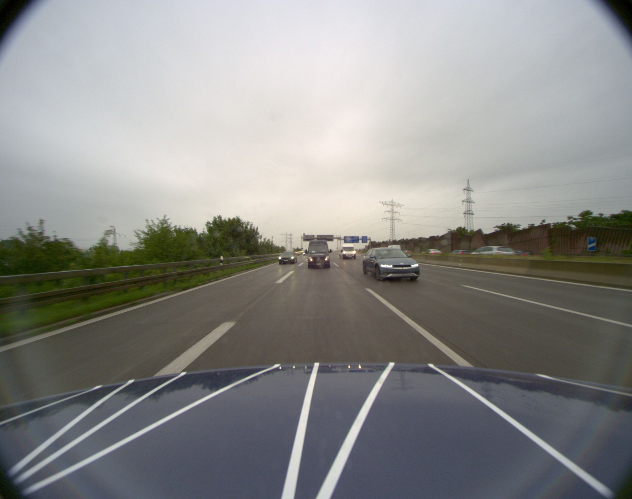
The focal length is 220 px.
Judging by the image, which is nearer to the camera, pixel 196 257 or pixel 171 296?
pixel 171 296

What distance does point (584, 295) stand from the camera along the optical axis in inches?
276

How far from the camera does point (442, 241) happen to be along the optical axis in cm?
5708

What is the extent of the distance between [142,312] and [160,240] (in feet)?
43.2

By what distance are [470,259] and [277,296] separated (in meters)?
14.1

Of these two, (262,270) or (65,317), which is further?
(262,270)

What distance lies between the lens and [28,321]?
16.5 ft

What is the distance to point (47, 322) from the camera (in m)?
5.07

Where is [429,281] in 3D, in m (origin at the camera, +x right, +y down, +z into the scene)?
(5.34, 1.41, 10.54)

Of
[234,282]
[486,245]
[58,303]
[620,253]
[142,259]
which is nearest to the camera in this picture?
[58,303]

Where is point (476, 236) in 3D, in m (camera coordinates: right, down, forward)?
(31.93, -3.05, 44.58)

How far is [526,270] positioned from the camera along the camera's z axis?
36.9ft

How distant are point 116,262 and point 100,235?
525 centimetres

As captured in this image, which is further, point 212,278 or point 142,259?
point 142,259

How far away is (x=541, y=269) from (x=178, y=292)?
1655cm

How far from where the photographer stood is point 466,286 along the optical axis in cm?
914

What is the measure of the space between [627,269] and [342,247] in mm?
33000

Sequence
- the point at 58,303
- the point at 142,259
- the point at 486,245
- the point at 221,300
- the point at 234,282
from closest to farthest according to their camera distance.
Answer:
the point at 58,303, the point at 221,300, the point at 234,282, the point at 142,259, the point at 486,245

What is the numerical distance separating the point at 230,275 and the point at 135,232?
9032 mm

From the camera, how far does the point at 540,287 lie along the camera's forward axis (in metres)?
8.49

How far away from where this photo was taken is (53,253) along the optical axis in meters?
13.3

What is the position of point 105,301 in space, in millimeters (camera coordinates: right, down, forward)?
(-6734, 1587, 7068)

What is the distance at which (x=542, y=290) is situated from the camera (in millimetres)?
7929
